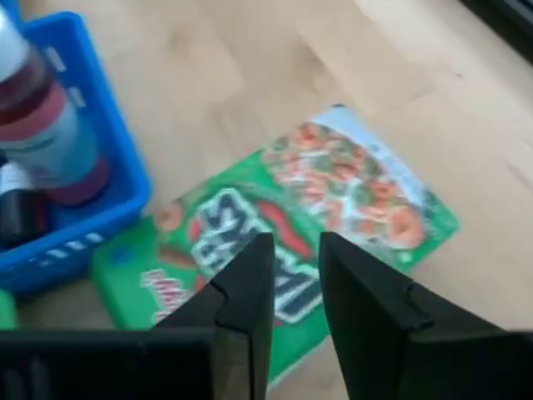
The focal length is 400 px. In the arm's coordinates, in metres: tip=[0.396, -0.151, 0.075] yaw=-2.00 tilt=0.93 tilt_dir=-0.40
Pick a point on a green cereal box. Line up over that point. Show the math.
Green cereal box: at (326, 182)
Going straight down, the gripper lands at: (290, 282)
Offset right in the picture ≈ 0.017 m
Offset up in the picture ≈ 0.041 m
Picture right, in the arm's axes = (cos(yaw), sin(yaw)) = (cos(-2.00), sin(-2.00)) = (-0.416, -0.909)
Picture up, in the arm's axes = (-sin(yaw), cos(yaw)) = (0.909, -0.416)
Move = offset right · picture right + offset up · picture up = 0.017 · (-0.416, -0.909) + 0.041 · (0.909, -0.416) = (0.030, -0.033) m
Target = tip + move = (0.396, -0.151) + (0.030, -0.033) = (0.426, -0.184) m
Distance to move = √(0.030² + (-0.033)²) = 0.045 m
Already lined up (within 0.02 m)? 0.045 ≥ 0.02, so no
